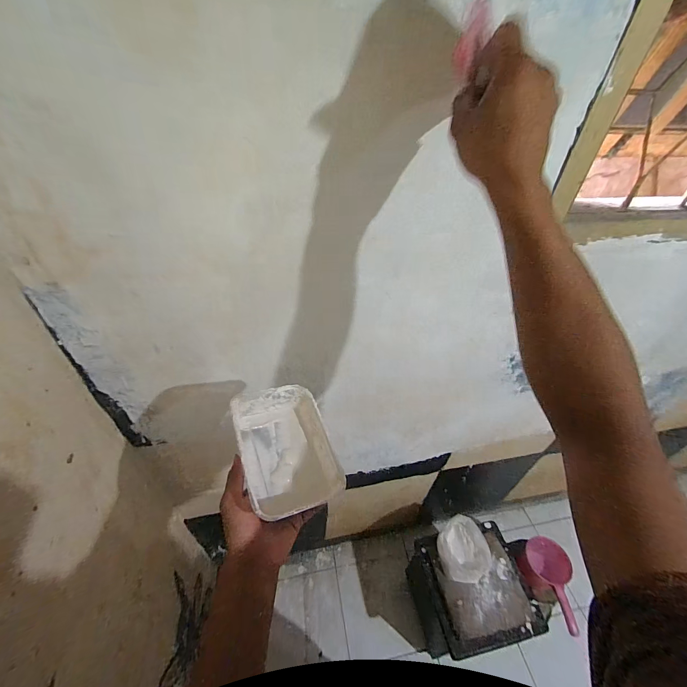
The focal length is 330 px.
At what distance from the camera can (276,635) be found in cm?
111.2

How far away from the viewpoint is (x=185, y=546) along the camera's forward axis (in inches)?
34.74

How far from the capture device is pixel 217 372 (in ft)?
1.951

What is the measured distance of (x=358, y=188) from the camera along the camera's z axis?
434mm

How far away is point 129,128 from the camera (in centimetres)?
34.2

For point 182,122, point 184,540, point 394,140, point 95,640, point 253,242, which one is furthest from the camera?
point 184,540

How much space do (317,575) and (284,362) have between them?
1.062m

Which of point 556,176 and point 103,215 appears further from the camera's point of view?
point 556,176

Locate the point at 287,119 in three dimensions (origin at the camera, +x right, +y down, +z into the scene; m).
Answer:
(-0.062, -0.248, 0.368)

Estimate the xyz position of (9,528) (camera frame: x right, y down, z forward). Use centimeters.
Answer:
(-37.8, 20.9, 37.6)

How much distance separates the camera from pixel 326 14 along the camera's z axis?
318 mm

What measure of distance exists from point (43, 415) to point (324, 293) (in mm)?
418

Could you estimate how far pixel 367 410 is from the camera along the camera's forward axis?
2.489 feet

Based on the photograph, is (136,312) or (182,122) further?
(136,312)

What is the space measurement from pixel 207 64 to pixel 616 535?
0.553 meters

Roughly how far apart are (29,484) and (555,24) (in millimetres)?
800

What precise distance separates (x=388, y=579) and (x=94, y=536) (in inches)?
42.66

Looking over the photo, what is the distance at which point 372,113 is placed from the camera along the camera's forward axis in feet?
1.255

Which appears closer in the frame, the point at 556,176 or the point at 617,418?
the point at 617,418

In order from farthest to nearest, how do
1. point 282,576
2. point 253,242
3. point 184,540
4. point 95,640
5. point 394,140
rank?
point 282,576, point 184,540, point 95,640, point 253,242, point 394,140

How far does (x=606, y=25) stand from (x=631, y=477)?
18.54 inches

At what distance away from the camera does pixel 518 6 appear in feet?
1.107

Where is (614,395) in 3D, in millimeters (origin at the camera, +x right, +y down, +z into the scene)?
(225, 43, 276)
